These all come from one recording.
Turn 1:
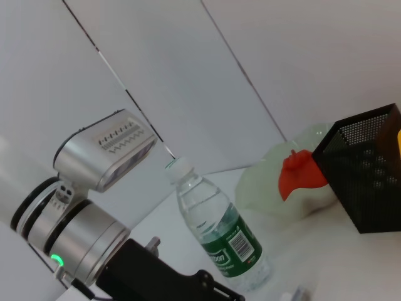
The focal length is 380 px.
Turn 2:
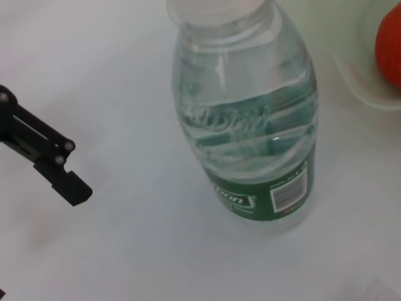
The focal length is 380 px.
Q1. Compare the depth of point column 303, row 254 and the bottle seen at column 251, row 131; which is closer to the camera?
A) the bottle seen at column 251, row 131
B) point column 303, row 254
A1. A) the bottle seen at column 251, row 131

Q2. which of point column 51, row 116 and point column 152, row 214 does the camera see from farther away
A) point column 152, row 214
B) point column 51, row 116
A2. B) point column 51, row 116

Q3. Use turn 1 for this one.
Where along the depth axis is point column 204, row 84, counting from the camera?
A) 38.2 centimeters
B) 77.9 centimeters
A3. B) 77.9 centimeters

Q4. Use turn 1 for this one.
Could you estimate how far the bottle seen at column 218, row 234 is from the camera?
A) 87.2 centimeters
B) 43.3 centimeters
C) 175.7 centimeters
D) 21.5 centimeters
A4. B) 43.3 centimeters

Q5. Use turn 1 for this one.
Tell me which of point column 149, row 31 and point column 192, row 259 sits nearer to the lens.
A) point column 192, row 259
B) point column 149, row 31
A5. A) point column 192, row 259

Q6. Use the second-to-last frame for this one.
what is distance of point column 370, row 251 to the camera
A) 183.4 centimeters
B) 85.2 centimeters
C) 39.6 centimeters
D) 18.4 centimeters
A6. C) 39.6 centimeters

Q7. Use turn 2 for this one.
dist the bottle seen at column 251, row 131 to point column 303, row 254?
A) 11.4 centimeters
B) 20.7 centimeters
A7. A) 11.4 centimeters

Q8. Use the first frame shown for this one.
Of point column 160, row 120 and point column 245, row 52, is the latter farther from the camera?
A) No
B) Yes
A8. A) No

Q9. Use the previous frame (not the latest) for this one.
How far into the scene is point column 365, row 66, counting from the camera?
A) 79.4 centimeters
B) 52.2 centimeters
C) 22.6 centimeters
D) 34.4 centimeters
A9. B) 52.2 centimeters

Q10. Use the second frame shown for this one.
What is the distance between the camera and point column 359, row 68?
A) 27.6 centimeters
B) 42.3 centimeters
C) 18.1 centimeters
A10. A) 27.6 centimeters

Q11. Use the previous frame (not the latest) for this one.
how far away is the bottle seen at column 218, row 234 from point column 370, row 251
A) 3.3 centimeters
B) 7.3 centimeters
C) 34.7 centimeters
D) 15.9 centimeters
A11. D) 15.9 centimeters

